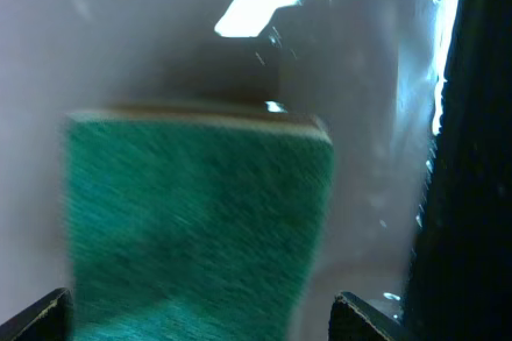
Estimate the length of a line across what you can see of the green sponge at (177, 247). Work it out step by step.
Real size: about 5.2 cm
Edge pixels: (69, 247), (314, 247)
Size in pixels = 314 - 69 = 245 px
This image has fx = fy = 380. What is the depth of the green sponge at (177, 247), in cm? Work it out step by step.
Depth = focal length * real size / size in pixels = 380 * 5.2 / 245 = 8.1 cm
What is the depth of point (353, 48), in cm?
9.6
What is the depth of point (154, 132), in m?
0.075
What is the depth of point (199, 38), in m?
0.097
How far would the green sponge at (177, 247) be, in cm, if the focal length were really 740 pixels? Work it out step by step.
Depth = focal length * real size / size in pixels = 740 * 5.2 / 245 = 15.7 cm
